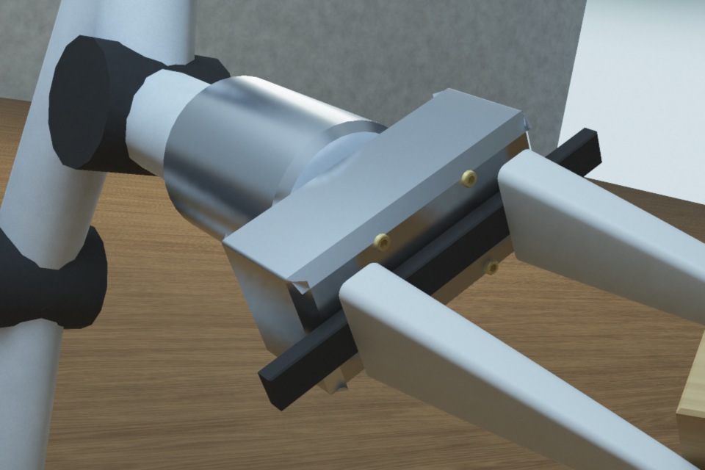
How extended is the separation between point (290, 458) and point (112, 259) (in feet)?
2.33

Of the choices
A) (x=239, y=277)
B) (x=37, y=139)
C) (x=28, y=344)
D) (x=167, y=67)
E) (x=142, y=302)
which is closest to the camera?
(x=239, y=277)

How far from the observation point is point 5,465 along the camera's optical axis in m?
0.51

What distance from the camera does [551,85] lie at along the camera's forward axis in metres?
5.88

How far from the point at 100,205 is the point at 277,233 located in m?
1.68

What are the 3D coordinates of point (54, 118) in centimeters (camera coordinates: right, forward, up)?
(-12.2, 44.0, 4.8)

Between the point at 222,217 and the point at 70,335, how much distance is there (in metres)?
0.77

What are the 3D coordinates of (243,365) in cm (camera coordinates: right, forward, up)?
(-10.9, 107.1, -13.0)

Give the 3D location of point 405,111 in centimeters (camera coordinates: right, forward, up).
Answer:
(26.4, 532.1, 61.4)

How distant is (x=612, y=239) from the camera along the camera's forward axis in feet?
0.92

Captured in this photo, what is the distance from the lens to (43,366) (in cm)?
51.5

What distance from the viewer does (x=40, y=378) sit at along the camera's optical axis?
1.690 ft

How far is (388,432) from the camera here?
0.94 meters

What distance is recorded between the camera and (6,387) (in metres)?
0.51

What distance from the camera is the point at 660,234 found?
0.894 ft

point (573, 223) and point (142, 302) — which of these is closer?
point (573, 223)

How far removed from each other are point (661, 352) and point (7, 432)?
115.4 centimetres

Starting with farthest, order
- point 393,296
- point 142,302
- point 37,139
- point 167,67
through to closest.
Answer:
point 142,302 → point 37,139 → point 167,67 → point 393,296

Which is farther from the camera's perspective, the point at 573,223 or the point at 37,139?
the point at 37,139

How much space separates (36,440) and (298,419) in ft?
1.41

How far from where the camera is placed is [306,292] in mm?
285

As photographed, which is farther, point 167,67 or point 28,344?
point 28,344

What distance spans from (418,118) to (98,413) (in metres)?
0.60
